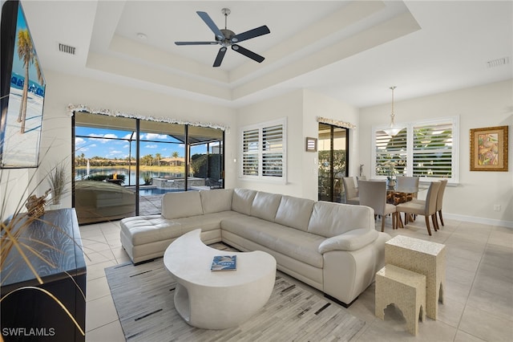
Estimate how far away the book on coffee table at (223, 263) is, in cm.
198.8
